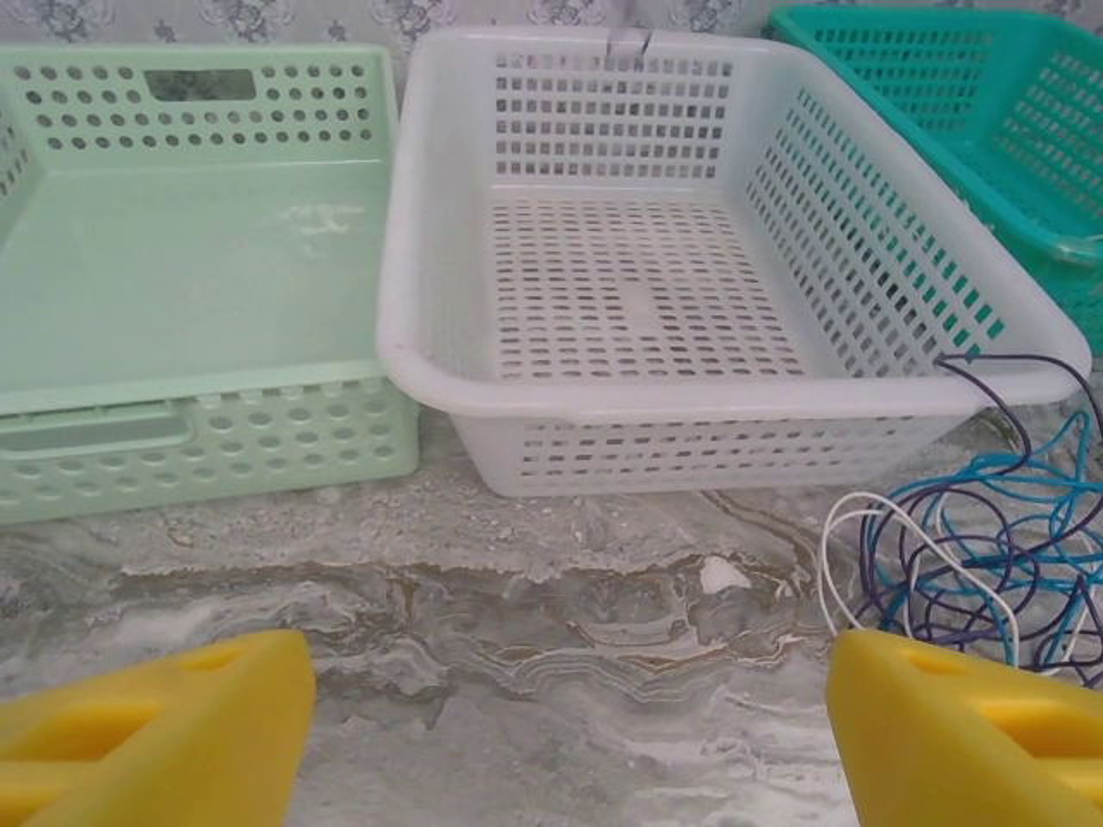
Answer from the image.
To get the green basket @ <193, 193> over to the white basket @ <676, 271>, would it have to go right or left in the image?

Right

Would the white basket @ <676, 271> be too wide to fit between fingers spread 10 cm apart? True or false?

True

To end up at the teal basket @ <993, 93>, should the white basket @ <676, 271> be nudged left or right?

Right

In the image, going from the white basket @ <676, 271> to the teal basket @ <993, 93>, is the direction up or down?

Up

